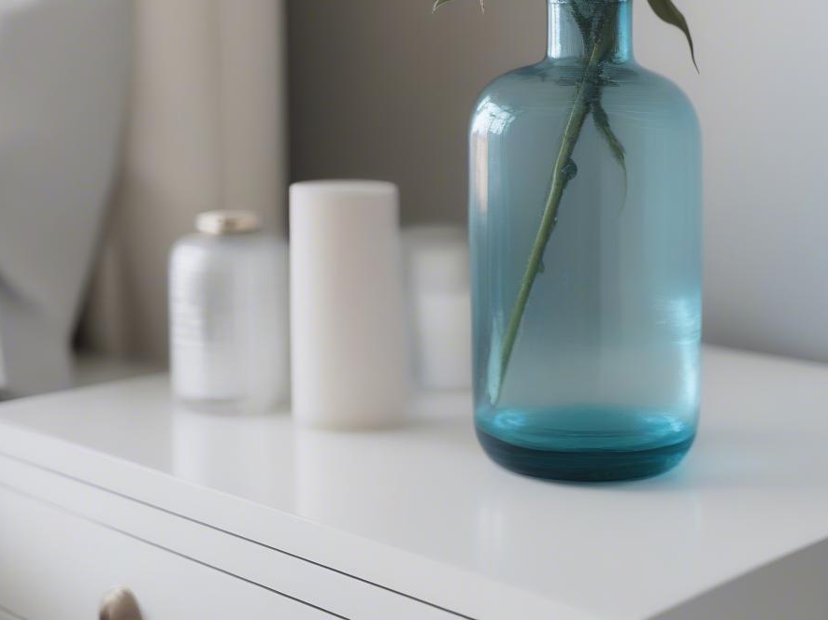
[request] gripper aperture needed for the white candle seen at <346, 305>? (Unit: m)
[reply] 0.065 m
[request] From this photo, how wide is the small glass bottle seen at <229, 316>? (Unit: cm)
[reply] 7.2 cm
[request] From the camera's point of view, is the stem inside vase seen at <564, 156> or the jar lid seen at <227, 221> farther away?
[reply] the jar lid
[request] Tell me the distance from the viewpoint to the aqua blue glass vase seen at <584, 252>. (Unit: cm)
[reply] 92.5 cm
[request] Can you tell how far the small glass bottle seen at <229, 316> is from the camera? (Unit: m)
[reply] 1.107 m
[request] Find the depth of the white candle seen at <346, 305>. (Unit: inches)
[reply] 41.2 in
